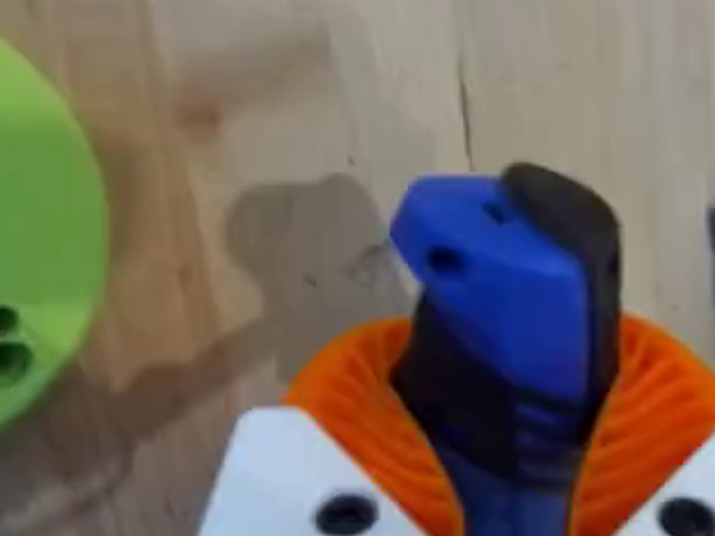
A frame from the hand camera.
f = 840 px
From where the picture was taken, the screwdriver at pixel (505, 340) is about 16 cm away.
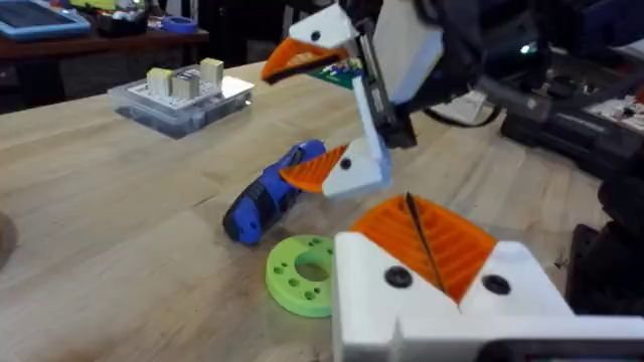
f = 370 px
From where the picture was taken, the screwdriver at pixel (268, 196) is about 39 cm away.
